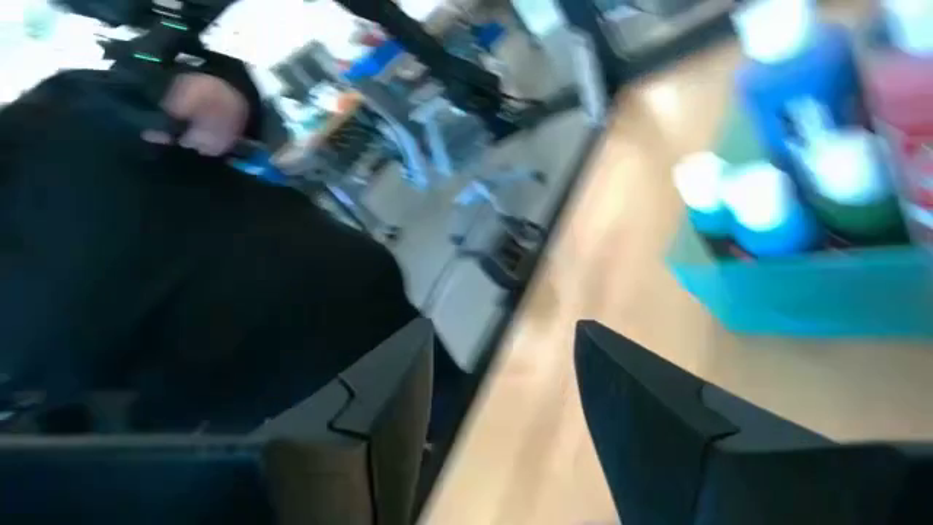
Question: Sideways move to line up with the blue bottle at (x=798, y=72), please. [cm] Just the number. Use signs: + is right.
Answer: +14.4

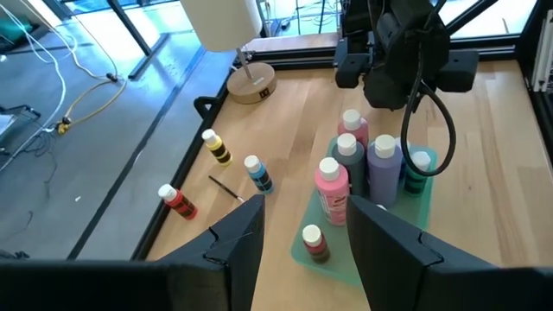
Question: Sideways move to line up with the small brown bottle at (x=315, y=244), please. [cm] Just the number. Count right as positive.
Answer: +4.3

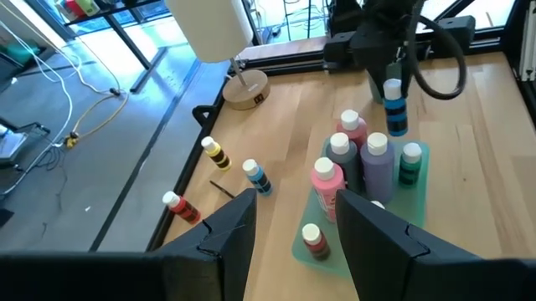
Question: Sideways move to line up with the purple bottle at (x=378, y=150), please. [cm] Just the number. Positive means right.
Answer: +14.4

